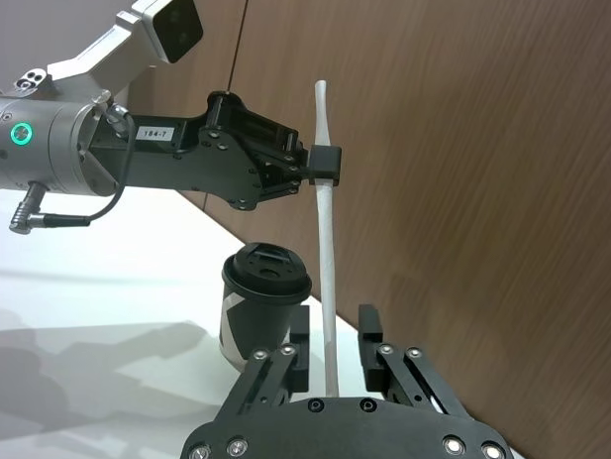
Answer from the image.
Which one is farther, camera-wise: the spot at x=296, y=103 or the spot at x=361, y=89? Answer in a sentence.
It's the spot at x=296, y=103.
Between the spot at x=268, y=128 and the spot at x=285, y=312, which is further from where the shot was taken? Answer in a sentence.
It's the spot at x=285, y=312.
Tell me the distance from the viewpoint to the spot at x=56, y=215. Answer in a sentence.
The camera is 22.3 centimetres from the spot at x=56, y=215.
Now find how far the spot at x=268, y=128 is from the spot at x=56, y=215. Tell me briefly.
Best guess: 13.2 centimetres.
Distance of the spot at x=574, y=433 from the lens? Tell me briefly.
Approximately 36.2 centimetres.
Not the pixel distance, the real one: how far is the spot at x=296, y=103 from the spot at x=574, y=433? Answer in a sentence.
It comes to 49.7 centimetres.
